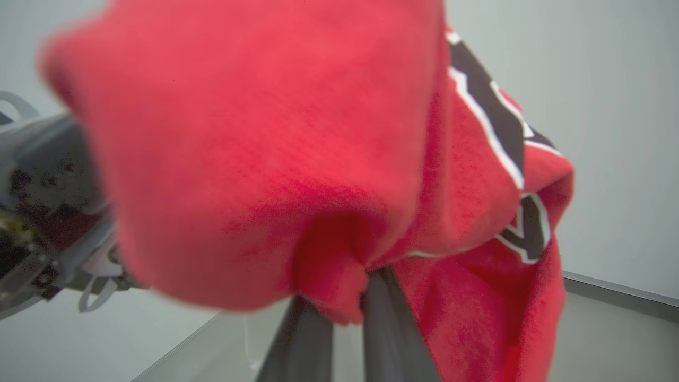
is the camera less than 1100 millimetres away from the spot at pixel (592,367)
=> yes
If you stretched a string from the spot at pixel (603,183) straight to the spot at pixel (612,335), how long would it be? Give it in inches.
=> ~12.8 inches
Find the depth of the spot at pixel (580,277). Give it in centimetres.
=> ~56.8 centimetres
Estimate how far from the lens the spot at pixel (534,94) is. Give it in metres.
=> ~0.486 metres
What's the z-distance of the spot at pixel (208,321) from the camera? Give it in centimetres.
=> ~74.7 centimetres
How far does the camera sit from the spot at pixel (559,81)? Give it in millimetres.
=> ~453 millimetres
